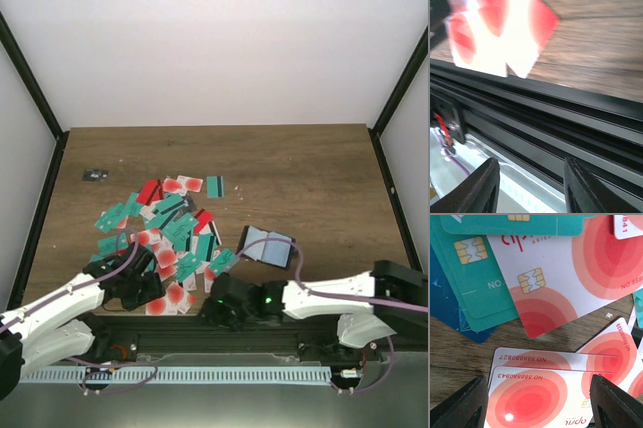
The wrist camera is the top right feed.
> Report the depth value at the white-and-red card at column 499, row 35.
138 mm.
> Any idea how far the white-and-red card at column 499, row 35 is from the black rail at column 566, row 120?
87 mm.
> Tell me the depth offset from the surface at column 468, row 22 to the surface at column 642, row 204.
-44 mm.
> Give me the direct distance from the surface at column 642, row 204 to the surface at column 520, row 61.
127 mm.
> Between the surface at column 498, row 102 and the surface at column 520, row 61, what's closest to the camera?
The surface at column 520, row 61.
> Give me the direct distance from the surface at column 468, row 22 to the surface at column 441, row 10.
30 mm.
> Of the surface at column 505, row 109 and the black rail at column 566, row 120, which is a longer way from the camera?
The surface at column 505, row 109.
